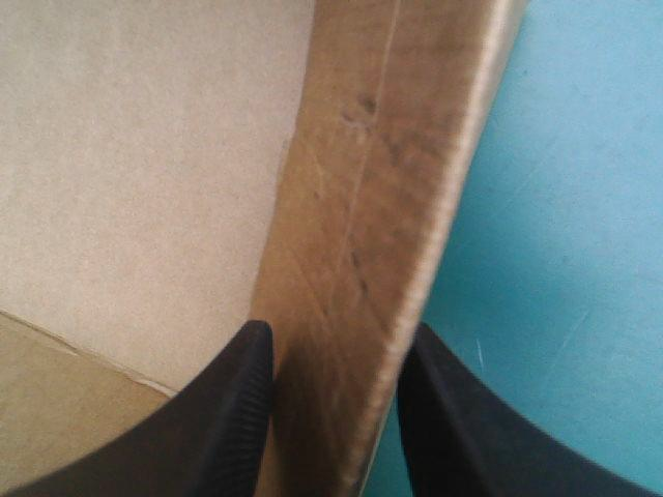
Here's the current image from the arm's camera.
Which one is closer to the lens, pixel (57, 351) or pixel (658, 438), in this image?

pixel (658, 438)

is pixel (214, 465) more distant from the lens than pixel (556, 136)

No

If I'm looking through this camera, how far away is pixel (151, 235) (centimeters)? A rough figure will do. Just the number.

21

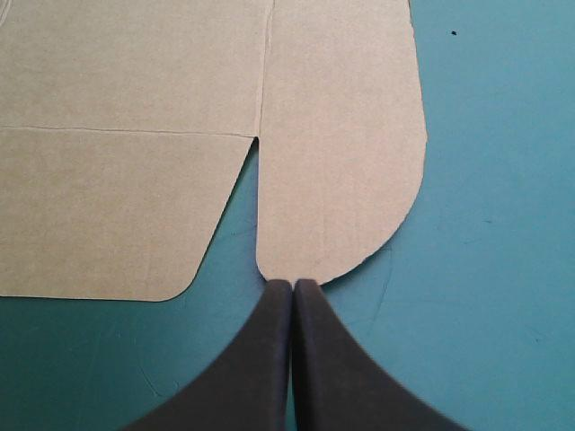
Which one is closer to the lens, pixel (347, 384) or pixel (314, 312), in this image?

pixel (347, 384)

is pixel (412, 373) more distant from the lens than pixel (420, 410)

Yes

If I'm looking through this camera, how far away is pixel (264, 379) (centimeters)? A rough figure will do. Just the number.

7

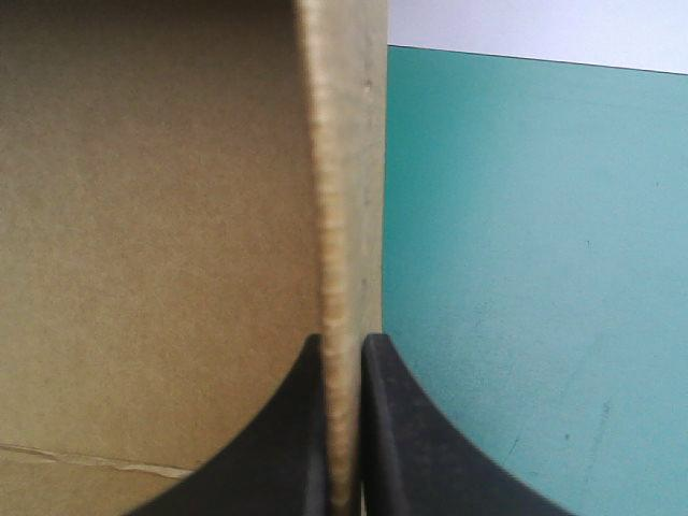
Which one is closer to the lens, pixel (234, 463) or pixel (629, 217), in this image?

pixel (234, 463)

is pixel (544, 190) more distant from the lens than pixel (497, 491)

Yes

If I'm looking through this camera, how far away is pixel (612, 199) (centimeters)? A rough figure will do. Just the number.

50

